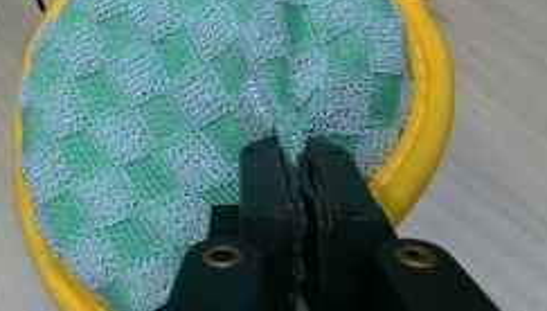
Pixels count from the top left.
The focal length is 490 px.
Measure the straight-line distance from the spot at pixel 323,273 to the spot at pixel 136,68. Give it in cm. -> 7.1
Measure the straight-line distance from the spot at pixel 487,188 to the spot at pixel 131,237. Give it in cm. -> 19.0
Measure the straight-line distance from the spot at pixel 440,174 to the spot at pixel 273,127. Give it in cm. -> 16.1
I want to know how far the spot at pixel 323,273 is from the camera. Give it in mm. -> 79
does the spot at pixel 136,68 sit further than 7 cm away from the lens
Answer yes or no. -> Yes.
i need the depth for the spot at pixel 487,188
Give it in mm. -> 242
